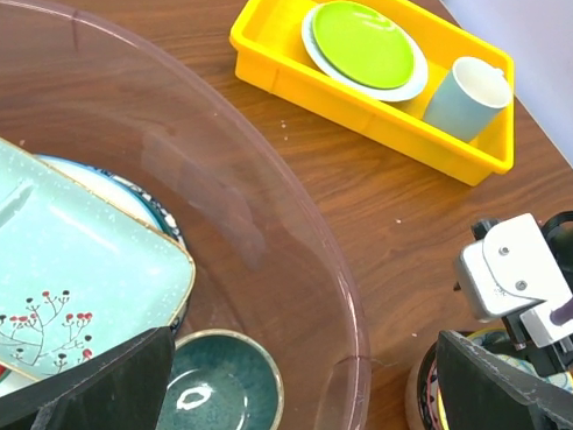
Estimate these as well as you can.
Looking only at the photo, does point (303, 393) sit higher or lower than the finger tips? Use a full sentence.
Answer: Point (303, 393) is lower in the photo.
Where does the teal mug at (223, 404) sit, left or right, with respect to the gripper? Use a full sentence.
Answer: Relative to the end effector, the teal mug at (223, 404) falls on the left.
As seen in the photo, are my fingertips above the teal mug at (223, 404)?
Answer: Yes.
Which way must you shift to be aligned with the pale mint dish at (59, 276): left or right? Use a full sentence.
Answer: Compared with the jaws, the pale mint dish at (59, 276) is off to the left.
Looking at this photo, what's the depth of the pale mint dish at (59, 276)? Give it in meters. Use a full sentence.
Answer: The scene depth at the pale mint dish at (59, 276) is 0.326 m.
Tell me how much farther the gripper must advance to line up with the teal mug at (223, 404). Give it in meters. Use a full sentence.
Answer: Depth-wise, along the approach, the teal mug at (223, 404) lies in front of the fingers by 0.081 m.
